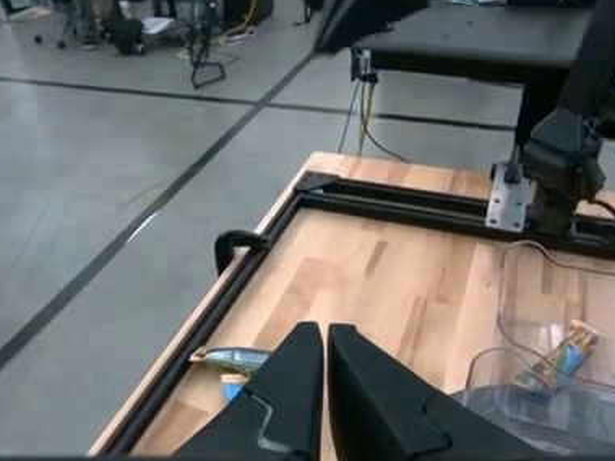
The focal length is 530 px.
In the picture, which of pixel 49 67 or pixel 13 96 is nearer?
pixel 13 96

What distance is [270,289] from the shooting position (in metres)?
0.692

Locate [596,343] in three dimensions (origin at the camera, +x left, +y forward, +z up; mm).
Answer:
(-323, 601, -127)

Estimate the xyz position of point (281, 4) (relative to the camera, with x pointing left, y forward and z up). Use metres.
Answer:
(0.250, 4.976, 2.107)

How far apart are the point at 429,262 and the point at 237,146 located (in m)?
2.227

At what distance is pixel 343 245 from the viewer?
0.761 metres

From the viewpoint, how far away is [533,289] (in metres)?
0.675

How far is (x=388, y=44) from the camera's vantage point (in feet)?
3.417

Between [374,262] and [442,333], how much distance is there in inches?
5.88

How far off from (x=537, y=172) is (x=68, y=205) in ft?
7.436

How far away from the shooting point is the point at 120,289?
6.413 ft

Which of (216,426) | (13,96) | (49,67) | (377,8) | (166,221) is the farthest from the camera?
(49,67)

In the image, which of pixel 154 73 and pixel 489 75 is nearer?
pixel 489 75

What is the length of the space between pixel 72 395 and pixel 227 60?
290.3cm

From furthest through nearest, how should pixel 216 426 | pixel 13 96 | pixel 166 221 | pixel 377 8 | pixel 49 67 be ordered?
pixel 49 67, pixel 13 96, pixel 166 221, pixel 377 8, pixel 216 426

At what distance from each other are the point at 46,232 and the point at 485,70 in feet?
6.535

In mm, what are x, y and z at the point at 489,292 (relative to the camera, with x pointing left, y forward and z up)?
(-227, 672, -79)

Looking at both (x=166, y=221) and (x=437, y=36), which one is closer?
(x=437, y=36)

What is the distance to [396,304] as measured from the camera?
662 mm

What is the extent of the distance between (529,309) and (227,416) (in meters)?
0.650

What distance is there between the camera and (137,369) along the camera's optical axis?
1.645 metres

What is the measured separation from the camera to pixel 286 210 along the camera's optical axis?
822 mm

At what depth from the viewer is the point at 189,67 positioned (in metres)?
3.797
